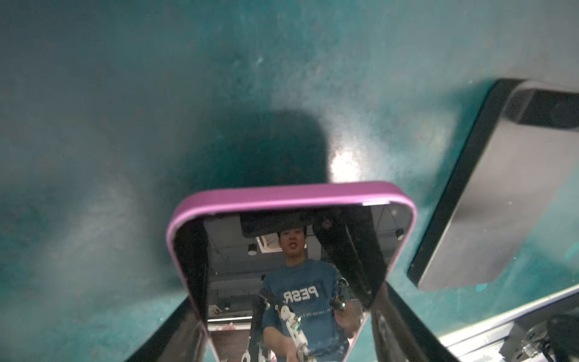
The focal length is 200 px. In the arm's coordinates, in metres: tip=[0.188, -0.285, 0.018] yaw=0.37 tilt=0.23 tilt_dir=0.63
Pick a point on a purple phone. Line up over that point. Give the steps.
Purple phone: pixel (284, 257)
Spot straight below the gripper: (286, 289)
Gap right in the picture ≈ -0.004 m
Gap up in the picture ≈ 0.034 m
Picture right, in the arm's axes = (cos(yaw), sin(yaw)) = (cos(0.37), sin(0.37)) = (0.932, 0.362)
Picture up, in the arm's axes = (-sin(yaw), cos(yaw)) = (-0.362, 0.932)
Move = gap right · picture right + gap up · picture up = -0.004 · (0.932, 0.362) + 0.034 · (-0.362, 0.932) = (-0.016, 0.030) m
Goal = tip + move = (0.188, -0.285) + (-0.016, 0.030) = (0.172, -0.255) m
Length of the move = √((-0.016)² + 0.030²) = 0.034 m
Lined up before the move (within 0.02 m)? 0.034 ≥ 0.02, so no
